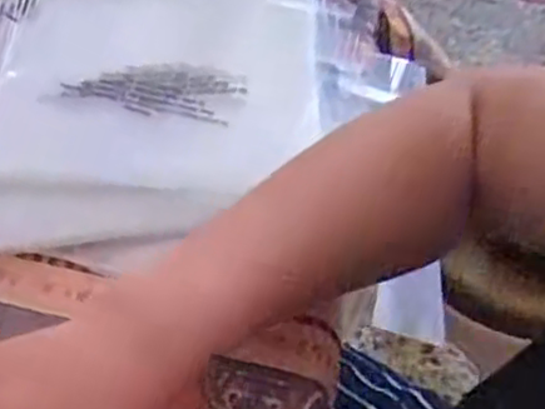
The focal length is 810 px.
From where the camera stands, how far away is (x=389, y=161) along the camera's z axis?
0.384m

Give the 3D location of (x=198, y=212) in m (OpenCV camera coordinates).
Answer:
(-0.040, 0.004, 0.437)

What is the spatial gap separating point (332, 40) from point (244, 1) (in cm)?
7.1

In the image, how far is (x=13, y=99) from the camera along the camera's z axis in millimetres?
483

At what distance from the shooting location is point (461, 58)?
64.85 inches

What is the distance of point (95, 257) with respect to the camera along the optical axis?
431 millimetres

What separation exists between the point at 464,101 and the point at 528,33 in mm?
1369

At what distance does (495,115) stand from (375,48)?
182mm

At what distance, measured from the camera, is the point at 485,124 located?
1.253 feet

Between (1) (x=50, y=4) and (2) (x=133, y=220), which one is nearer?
(2) (x=133, y=220)

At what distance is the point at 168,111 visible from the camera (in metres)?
0.484

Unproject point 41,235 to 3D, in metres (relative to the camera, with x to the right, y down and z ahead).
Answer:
(-0.125, 0.017, 0.431)

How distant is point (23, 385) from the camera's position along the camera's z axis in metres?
0.315

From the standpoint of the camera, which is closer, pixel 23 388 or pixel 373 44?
pixel 23 388

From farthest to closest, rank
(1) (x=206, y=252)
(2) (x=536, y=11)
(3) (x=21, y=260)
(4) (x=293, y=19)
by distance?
(2) (x=536, y=11), (4) (x=293, y=19), (3) (x=21, y=260), (1) (x=206, y=252)

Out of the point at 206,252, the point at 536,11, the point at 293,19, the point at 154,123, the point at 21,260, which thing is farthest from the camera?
the point at 536,11

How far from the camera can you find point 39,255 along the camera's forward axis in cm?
42.9

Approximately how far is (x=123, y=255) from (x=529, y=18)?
1.401 metres

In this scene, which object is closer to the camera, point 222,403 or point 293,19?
point 222,403

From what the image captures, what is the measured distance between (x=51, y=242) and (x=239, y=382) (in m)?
0.127

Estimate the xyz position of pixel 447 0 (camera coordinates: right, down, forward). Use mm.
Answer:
(345, -404, 1629)

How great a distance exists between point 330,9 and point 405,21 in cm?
9.8

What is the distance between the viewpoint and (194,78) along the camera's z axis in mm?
502
